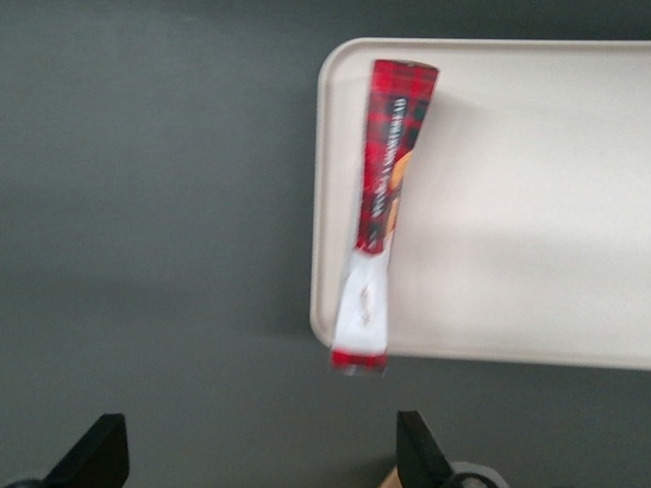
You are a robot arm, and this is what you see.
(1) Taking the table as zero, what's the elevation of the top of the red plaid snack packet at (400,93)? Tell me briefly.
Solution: Its top is 10.5 cm up.
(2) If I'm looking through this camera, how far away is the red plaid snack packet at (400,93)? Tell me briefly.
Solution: Around 27.4 cm.
